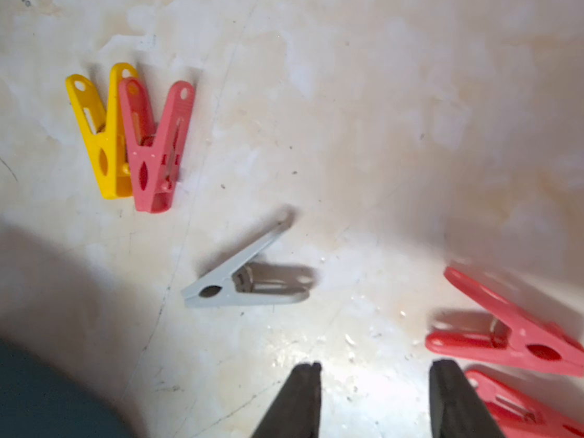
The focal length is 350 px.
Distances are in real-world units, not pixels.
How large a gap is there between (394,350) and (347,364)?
0.87 inches

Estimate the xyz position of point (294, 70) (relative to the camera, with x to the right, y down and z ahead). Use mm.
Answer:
(2, -59, 148)

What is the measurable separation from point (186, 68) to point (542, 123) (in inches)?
5.98

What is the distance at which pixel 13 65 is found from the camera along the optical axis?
209 millimetres

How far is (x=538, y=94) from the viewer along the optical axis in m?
0.110

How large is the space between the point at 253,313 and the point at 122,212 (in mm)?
81

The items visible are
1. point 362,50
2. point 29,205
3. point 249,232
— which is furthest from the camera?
point 29,205

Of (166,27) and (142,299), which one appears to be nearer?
(166,27)

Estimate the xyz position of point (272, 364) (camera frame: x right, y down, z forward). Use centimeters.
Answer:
(-0.7, 6.1, 17.1)

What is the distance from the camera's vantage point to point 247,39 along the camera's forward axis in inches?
6.08

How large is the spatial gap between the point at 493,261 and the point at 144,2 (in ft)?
0.612

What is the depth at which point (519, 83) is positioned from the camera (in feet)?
0.367

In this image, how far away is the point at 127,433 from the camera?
20.0 centimetres

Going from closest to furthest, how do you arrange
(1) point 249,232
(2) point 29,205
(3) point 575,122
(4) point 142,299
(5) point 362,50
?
(3) point 575,122 → (5) point 362,50 → (1) point 249,232 → (4) point 142,299 → (2) point 29,205

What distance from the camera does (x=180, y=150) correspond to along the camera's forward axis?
0.173m

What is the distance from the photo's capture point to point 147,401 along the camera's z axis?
0.662 feet

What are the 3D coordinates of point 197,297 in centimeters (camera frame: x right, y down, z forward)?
(-3.8, 3.1, 16.8)

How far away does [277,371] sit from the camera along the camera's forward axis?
17.0 centimetres

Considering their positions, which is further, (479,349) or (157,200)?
(157,200)

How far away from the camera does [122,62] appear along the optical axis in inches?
7.16

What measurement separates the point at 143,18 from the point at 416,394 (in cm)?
19.7

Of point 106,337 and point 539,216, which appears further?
point 106,337

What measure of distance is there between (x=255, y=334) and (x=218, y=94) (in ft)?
0.335
